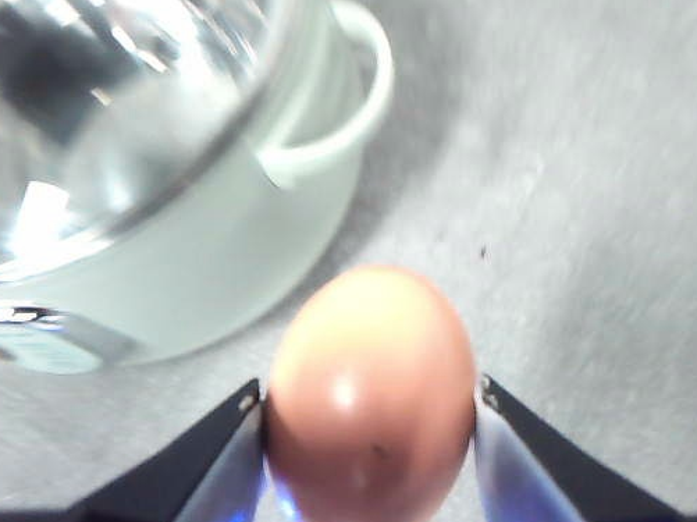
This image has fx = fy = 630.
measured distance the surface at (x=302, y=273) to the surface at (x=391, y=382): 8 inches
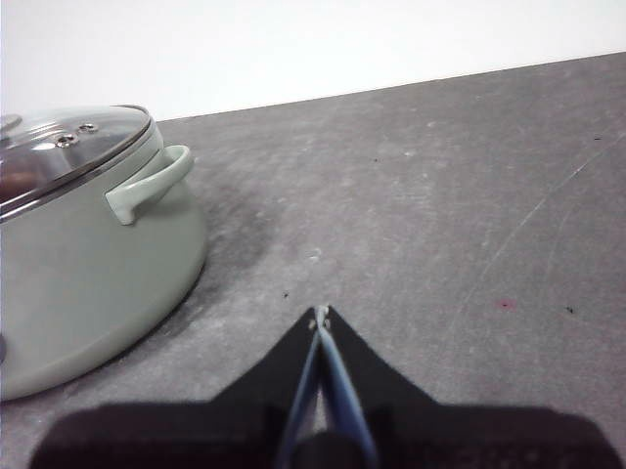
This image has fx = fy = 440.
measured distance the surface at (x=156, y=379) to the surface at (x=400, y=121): 18 inches
